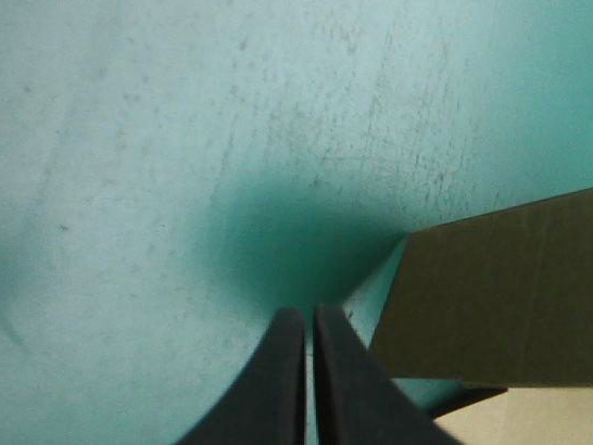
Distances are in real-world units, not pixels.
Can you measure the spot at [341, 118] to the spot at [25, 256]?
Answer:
Approx. 17.2 centimetres.
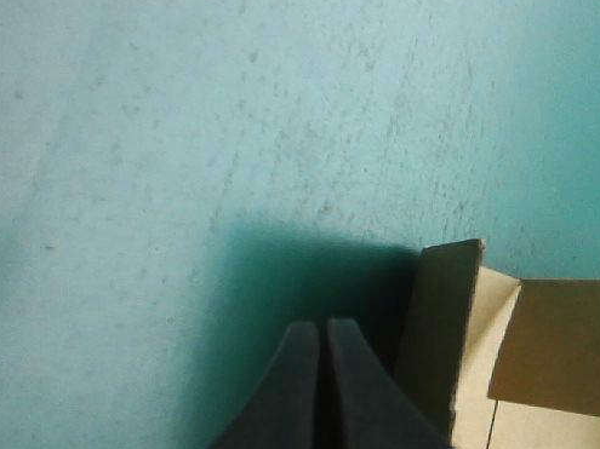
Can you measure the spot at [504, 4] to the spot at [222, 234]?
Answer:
Approx. 25.8 centimetres.
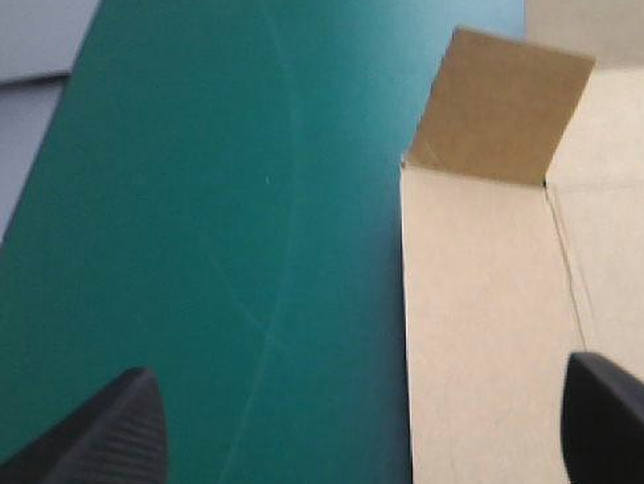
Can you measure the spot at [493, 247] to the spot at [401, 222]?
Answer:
Approx. 5.8 centimetres.
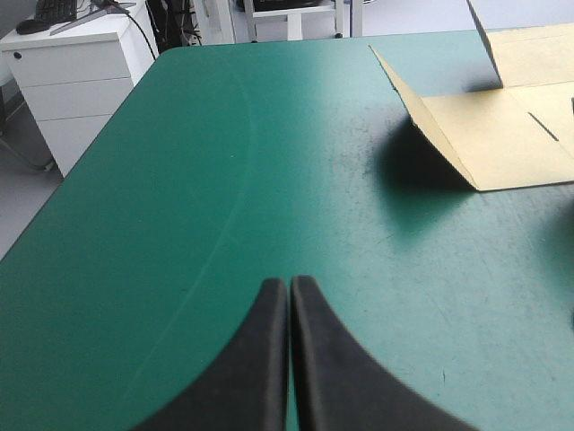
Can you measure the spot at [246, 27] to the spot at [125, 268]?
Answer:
Approx. 276.1 centimetres.
